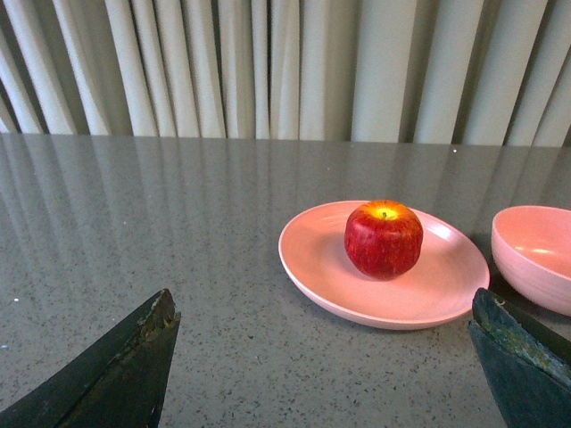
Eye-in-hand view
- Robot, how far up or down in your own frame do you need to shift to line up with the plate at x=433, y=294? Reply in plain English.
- Estimate: 14.9 centimetres down.
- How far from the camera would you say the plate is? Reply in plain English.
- Roughly 31.8 centimetres from the viewpoint.
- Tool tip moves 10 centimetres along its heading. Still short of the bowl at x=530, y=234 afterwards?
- yes
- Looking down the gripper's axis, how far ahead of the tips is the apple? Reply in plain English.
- Something like 18.0 centimetres.
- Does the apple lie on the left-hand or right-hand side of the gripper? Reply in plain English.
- Confirmed: right.
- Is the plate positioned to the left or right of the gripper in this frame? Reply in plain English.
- My answer: right.
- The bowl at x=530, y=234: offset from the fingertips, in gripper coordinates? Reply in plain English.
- It's 24.8 centimetres right, 12.9 centimetres down and 23.4 centimetres forward in the gripper's frame.
